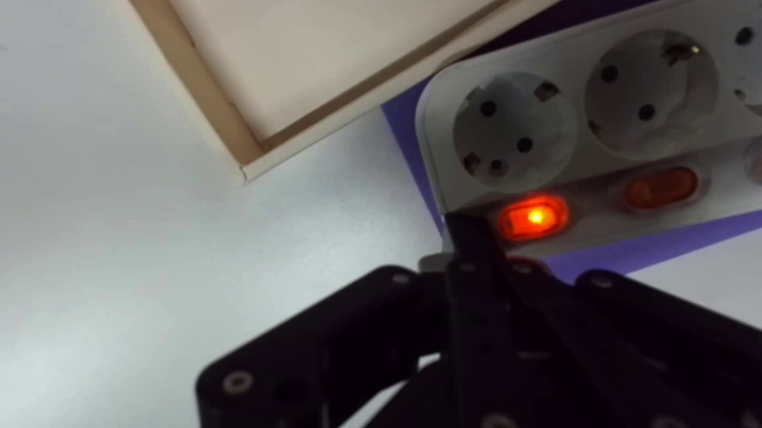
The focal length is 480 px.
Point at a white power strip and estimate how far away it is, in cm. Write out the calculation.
Position in the image: (658, 88)
Edge pixels: (600, 19), (660, 230)
Apparent span = √((660 - 600)² + (230 - 19)²) = 219 px
Physical span ≈ 7.2 cm
Distance = focal length · physical span / apparent span = 480 · 7.2 / 219 = 15.8 cm
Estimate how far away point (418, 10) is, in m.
0.185
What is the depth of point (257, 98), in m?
0.202
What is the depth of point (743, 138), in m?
0.150
